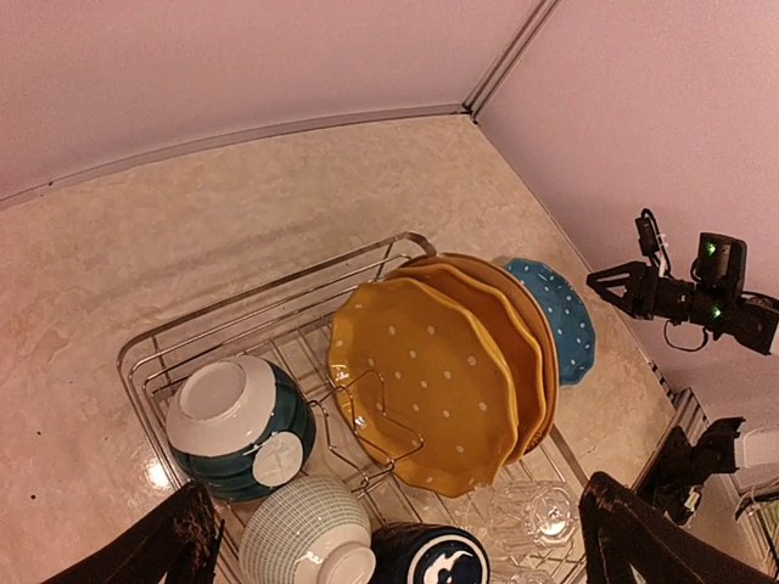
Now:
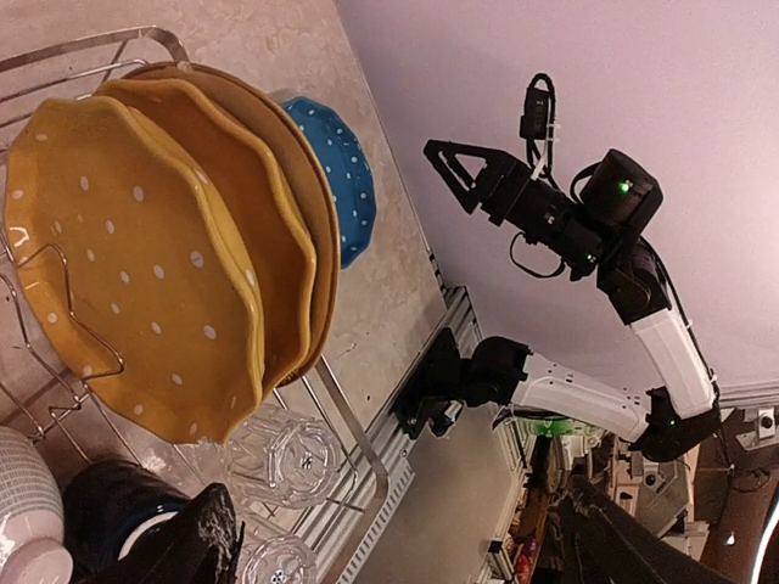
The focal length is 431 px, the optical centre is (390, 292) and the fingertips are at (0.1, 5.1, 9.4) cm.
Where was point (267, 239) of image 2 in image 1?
[511, 345]
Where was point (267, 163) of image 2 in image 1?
[503, 302]
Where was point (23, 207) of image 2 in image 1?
[343, 351]
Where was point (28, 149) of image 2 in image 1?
[347, 314]
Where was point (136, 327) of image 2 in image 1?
[431, 417]
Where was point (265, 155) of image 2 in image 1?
[501, 297]
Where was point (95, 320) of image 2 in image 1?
[401, 418]
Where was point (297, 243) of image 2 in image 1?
[528, 344]
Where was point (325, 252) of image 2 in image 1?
[546, 348]
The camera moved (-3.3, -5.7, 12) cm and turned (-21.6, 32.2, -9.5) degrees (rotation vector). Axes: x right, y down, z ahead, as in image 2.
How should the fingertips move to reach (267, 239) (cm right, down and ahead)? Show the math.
Match in image 1: (511, 345)
Lens distortion: too large to triangulate
Depth by eye ~ 17.9 cm
Right of the camera ~ -5.3 cm
Down from the camera ~ -2.3 cm
Offset = (right, down, depth) - fingertips = (-5.3, -2.3, 17.9) - (0.1, 5.1, 9.4) = (-5.4, -7.4, 8.5) cm
Would closing now pinch that exact spot? no
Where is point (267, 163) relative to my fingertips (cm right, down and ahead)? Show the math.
Match in image 1: (503, 302)
Lens distortion: too large to triangulate
Depth by eye ~ 16.4 cm
Right of the camera ~ -5.0 cm
Down from the camera ~ -5.2 cm
Offset = (right, down, depth) - fingertips = (-5.0, -5.2, 16.4) - (0.1, 5.1, 9.4) = (-5.1, -10.3, 7.0) cm
Would closing now pinch that exact spot? no
